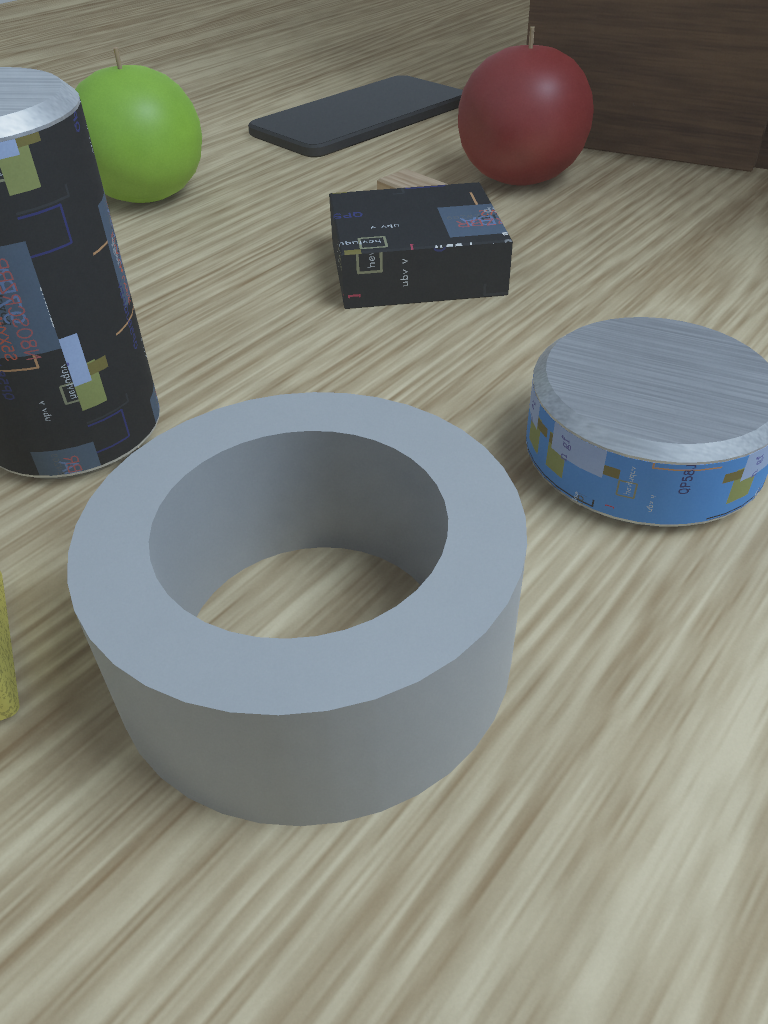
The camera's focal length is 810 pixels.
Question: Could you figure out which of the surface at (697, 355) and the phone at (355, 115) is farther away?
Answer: the phone at (355, 115)

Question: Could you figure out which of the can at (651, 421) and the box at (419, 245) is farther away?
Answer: the box

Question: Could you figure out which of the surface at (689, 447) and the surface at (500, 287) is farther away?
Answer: the surface at (500, 287)

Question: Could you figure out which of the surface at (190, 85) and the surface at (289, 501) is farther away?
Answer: the surface at (190, 85)

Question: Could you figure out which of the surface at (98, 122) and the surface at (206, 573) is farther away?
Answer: the surface at (98, 122)

